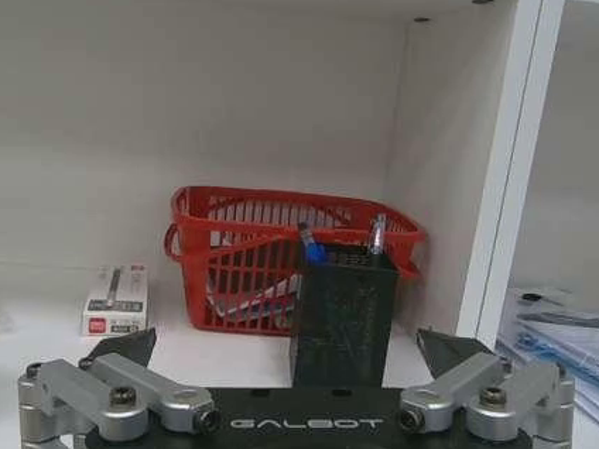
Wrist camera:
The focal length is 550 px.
which is nearer, the spot at pixel x=564, y=52 or the spot at pixel x=195, y=362

the spot at pixel x=195, y=362

Find the depth of the spot at pixel x=592, y=298. No need to be exact. Write numbers in words.

seven hundred sixty-six millimetres

What's the distance between the spot at pixel x=195, y=362 and the spot at pixel x=592, y=298? No need to be exact. Write numbers in words.

five hundred sixty-three millimetres

Which has the larger depth value, the spot at pixel x=514, y=139 or the spot at pixel x=524, y=321?

the spot at pixel x=524, y=321

how far is it the spot at pixel x=416, y=82 to the spot at pixel x=514, y=139
No need to be exact. Write numbers in words.

one hundred ninety-five millimetres

What's the distance to the spot at pixel x=71, y=244 from the camera position? No need to be exact. Write numbers in words.

six hundred fifty-one millimetres

Tell me if the spot at pixel x=416, y=82 is beyond 1000 millimetres from the camera. Return a boolean.

false

From the spot at pixel x=71, y=244, how far is the spot at pixel x=524, y=321? No need to be exact. Write numbers in words.

five hundred ten millimetres

